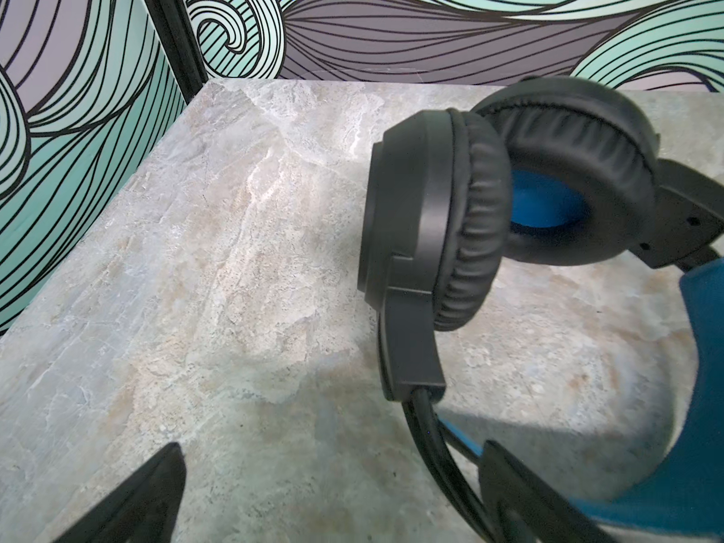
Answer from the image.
What's the camera's distance to the black headphones @ (490, 211), in mm? Roughly is fine. Format: JSON
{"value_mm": 117}
Compute the depth difference, point (317, 198) minus point (0, 493). (in mm) Roughly is fine. Format: JSON
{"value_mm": 122}
is point (423, 149) closer than 52 millimeters to the camera
Format: JSON
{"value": false}
